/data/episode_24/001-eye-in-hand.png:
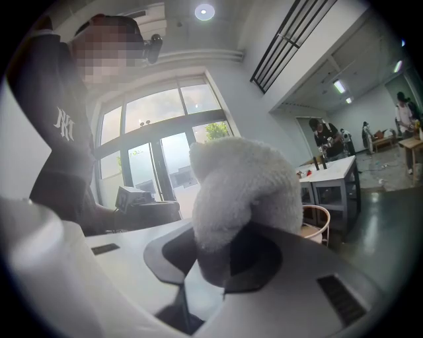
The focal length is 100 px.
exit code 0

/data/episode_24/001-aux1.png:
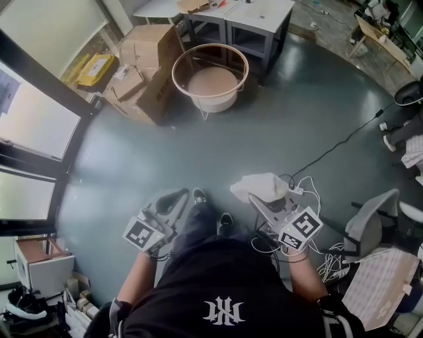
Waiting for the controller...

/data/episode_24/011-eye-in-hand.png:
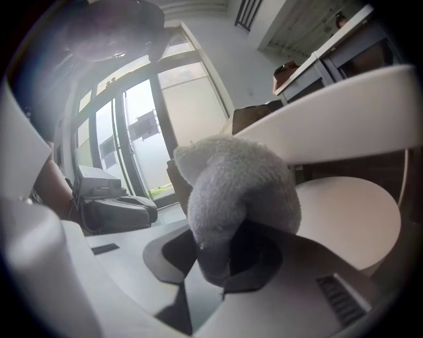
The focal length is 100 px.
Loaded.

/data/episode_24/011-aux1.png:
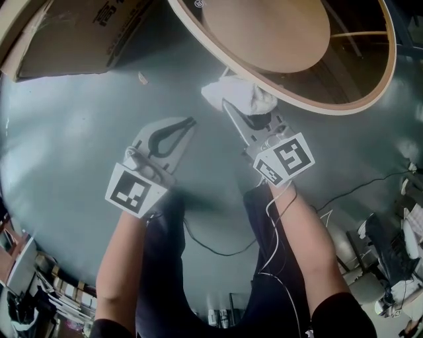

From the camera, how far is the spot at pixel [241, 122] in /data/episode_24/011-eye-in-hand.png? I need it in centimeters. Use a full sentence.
The spot at pixel [241, 122] in /data/episode_24/011-eye-in-hand.png sits 54 centimetres from the camera.
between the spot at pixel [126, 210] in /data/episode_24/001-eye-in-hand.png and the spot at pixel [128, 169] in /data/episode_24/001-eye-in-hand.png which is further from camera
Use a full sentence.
Checking the spot at pixel [126, 210] in /data/episode_24/001-eye-in-hand.png against the spot at pixel [128, 169] in /data/episode_24/001-eye-in-hand.png, the farther from the camera turns out to be the spot at pixel [128, 169] in /data/episode_24/001-eye-in-hand.png.
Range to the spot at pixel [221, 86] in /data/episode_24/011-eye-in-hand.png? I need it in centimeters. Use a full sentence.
The camera sees the spot at pixel [221, 86] in /data/episode_24/011-eye-in-hand.png at a depth of 126 centimetres.
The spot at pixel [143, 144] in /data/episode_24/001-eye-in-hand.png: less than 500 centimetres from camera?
yes
